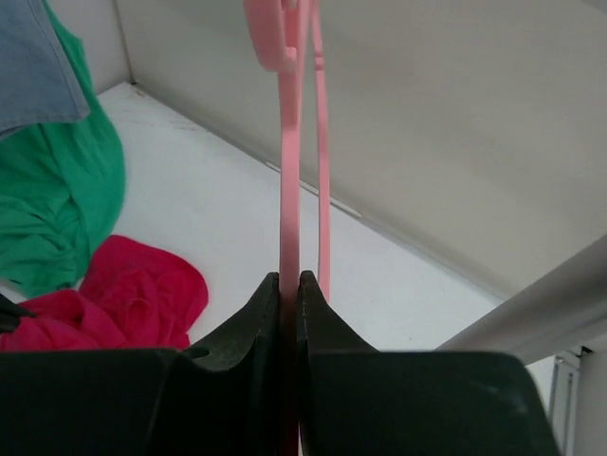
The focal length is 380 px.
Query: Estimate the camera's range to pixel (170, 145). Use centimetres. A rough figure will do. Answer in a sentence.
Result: Looking through the camera, pixel (170, 145) is about 79 cm away.
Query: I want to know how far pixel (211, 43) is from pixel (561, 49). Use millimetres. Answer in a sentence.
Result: The distance of pixel (211, 43) from pixel (561, 49) is about 558 mm.
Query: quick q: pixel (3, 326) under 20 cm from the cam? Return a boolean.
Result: false
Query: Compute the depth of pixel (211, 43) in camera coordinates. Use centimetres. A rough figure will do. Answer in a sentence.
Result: Pixel (211, 43) has a depth from the camera of 69 cm.
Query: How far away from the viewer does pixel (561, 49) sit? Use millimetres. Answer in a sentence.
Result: The distance from the camera to pixel (561, 49) is 435 mm.
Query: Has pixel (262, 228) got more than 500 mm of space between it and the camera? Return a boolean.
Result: true
